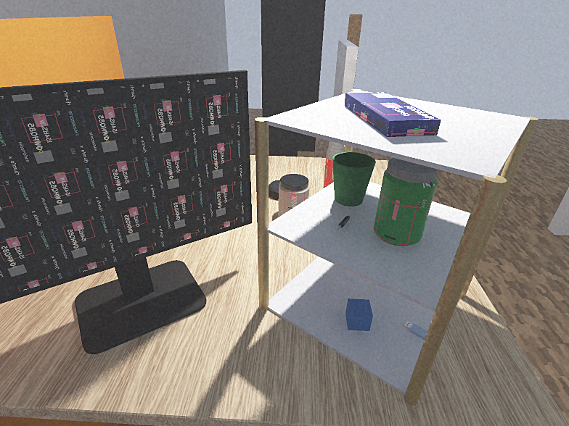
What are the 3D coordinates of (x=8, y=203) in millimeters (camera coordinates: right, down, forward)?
(-383, -14, 469)

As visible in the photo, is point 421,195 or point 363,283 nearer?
point 421,195

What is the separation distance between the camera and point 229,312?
0.65m

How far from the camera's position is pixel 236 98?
58.7 centimetres

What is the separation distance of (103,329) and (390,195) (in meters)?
0.54

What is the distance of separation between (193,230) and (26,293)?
27.9 centimetres

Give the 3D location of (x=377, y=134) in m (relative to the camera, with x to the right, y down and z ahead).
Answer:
(0.119, -0.100, 0.430)

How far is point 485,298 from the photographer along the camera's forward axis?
702mm

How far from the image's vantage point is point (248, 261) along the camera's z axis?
2.577ft

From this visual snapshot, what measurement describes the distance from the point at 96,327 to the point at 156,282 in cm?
13.7

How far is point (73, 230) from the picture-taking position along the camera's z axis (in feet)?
1.75

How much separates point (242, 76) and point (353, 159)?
254 millimetres

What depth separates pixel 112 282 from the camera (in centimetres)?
70.2

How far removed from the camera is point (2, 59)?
0.73 meters

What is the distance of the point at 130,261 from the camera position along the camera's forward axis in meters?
0.61

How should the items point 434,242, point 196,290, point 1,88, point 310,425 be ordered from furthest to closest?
point 196,290 → point 434,242 → point 310,425 → point 1,88

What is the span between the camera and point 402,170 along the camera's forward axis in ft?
1.56

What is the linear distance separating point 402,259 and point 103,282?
604 mm

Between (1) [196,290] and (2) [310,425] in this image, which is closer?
(2) [310,425]

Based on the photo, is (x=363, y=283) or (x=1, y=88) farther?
(x=363, y=283)

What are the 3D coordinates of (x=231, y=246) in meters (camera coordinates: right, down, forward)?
(-0.132, 0.083, 0.834)

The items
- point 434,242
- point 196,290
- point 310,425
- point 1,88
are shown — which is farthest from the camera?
point 196,290

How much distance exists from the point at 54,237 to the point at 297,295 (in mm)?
437
